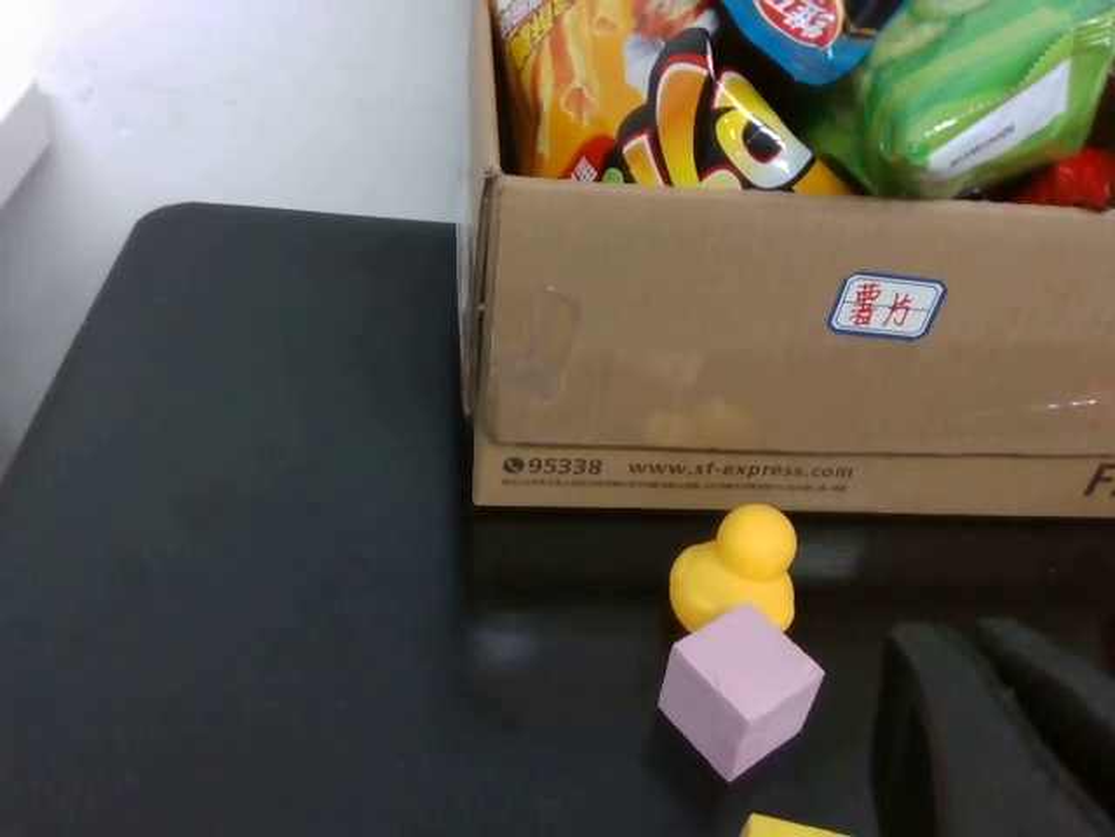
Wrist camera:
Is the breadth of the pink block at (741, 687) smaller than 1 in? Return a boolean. False
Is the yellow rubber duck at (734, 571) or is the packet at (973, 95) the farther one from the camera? The yellow rubber duck, by depth.
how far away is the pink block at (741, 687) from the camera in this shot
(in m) It's 0.345 m away.
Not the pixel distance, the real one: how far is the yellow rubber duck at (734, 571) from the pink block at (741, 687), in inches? About 2.3 in apart.
